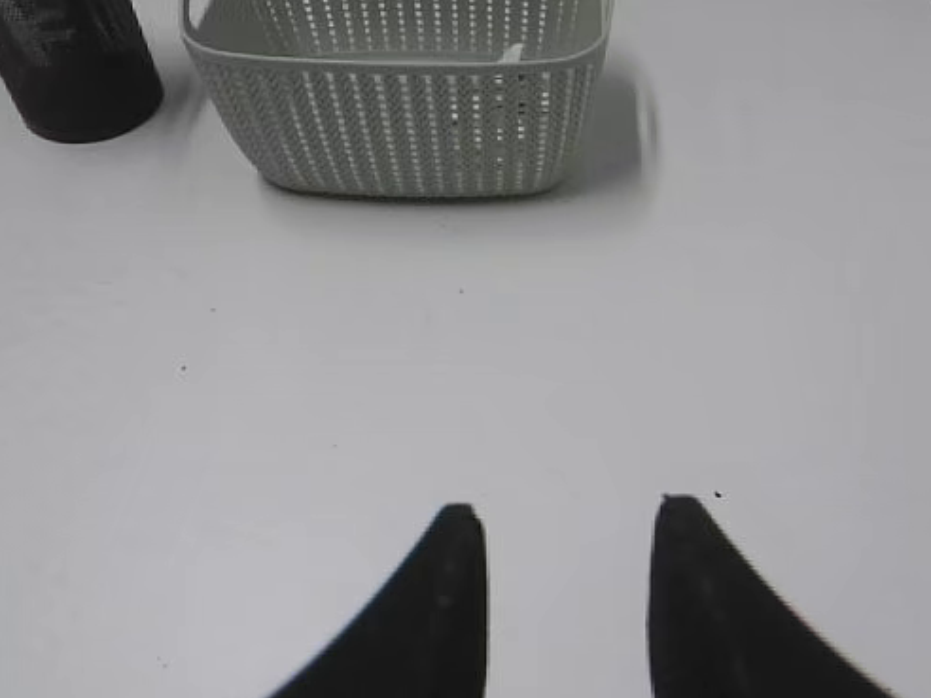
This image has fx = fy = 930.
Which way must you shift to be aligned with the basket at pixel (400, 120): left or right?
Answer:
left
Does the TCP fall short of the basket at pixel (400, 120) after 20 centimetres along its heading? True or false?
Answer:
True.
